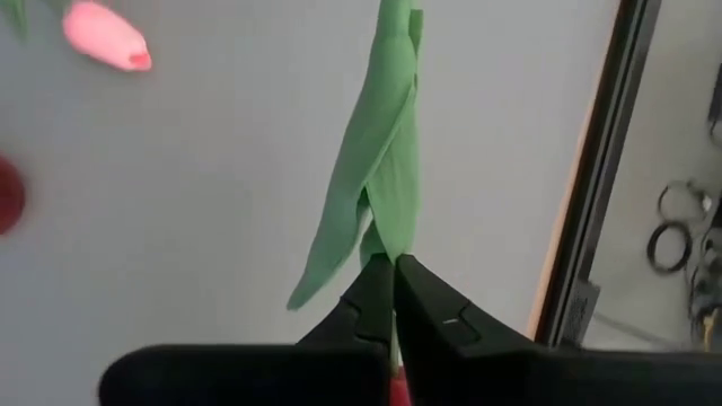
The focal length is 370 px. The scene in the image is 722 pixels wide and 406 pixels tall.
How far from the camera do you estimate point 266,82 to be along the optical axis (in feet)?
0.931

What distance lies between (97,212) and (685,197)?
2321mm

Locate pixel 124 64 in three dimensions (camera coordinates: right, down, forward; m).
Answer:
(-0.156, -0.091, 0.237)

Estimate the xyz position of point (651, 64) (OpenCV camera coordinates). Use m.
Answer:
(1.237, -0.598, 1.548)

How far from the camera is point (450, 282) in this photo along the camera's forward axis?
371 mm

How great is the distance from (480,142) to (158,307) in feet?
1.042

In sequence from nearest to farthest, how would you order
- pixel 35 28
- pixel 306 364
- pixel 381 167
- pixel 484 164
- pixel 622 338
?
pixel 306 364, pixel 381 167, pixel 35 28, pixel 484 164, pixel 622 338

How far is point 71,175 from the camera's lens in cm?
25.1

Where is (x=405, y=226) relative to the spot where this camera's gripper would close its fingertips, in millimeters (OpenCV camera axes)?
(1, -12, -8)

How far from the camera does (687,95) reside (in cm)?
165.2

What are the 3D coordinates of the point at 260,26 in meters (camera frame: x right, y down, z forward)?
(-0.079, -0.135, 0.276)

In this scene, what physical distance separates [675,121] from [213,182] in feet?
6.875

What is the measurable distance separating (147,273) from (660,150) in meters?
2.079

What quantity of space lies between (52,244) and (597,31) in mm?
532

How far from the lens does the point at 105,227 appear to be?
0.262 m

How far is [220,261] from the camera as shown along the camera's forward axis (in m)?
0.292

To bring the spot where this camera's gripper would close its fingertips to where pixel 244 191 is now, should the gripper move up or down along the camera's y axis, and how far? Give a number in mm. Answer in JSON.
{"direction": "up", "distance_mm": 29}

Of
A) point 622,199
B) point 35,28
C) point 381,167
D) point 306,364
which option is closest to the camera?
point 306,364

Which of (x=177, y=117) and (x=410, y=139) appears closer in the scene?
(x=410, y=139)

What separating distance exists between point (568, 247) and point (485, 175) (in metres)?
0.144

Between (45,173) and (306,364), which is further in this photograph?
(45,173)

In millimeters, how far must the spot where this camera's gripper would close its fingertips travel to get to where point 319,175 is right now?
210

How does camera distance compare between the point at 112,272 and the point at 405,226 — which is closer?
the point at 405,226

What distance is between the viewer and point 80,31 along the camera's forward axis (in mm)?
222

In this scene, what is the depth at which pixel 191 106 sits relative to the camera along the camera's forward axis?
0.269 metres

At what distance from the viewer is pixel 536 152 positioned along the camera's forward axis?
15.11 inches

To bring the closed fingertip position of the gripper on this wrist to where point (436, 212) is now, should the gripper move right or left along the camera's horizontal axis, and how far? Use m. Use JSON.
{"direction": "right", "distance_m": 0.060}
